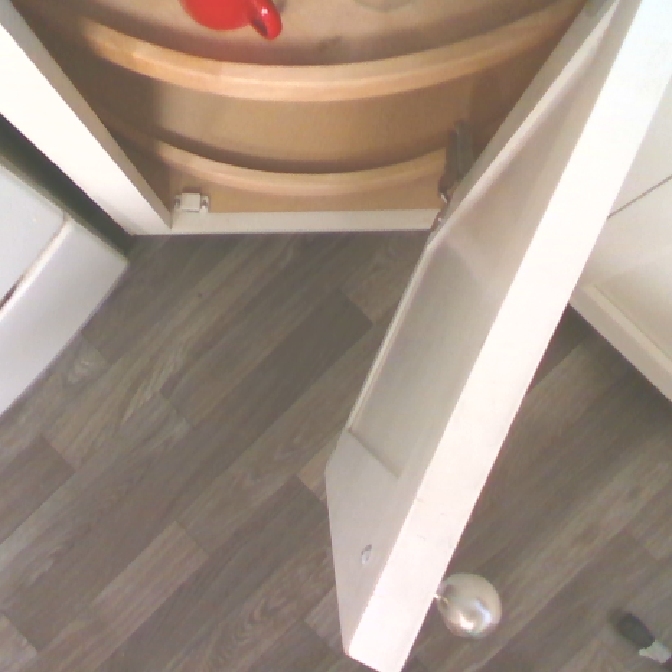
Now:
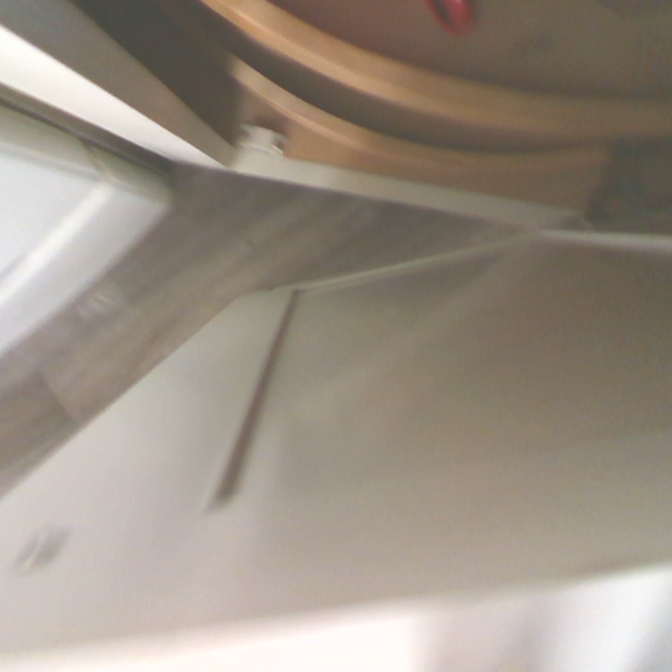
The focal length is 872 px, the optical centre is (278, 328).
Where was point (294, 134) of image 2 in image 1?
[214, 194]
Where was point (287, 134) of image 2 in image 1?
[209, 195]
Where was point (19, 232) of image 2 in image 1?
[10, 254]
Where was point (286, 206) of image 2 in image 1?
[223, 261]
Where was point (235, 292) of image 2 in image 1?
[194, 337]
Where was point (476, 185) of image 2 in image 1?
[361, 206]
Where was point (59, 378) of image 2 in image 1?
[60, 437]
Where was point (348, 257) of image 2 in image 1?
[280, 292]
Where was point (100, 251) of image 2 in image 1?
[76, 297]
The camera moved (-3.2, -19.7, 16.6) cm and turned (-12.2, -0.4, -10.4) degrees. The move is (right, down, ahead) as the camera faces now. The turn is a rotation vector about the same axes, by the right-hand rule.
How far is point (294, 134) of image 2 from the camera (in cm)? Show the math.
Match in image 1: (214, 194)
Lens distortion: small
With the camera's turn undone = (214, 194) rotated by (12.2, 0.4, 10.4) degrees = (261, -14)
Disparity in y = -14 - 134 = -148 px
Pixels from centre = -14 - 328 = -342 px
Depth = (focal length · move down - pixels from centre · move ahead) / disparity = (872 · (-19.7) - (-342) · 16.6) / (-148) = (-17178.4 - (-5677.2)) / (-148) = -11501.2 / (-148) = 77.7 cm
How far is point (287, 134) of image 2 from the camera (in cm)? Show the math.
Match in image 1: (209, 195)
Lens distortion: small
With the camera's turn undone = (209, 195) rotated by (12.2, 0.4, 10.4) degrees = (255, -14)
Disparity in y = -14 - 134 = -148 px
Pixels from centre = -14 - 328 = -342 px
Depth = (focal length · move down - pixels from centre · move ahead) / disparity = (872 · (-19.7) - (-342) · 16.6) / (-148) = (-17178.4 - (-5677.2)) / (-148) = -11501.2 / (-148) = 77.7 cm
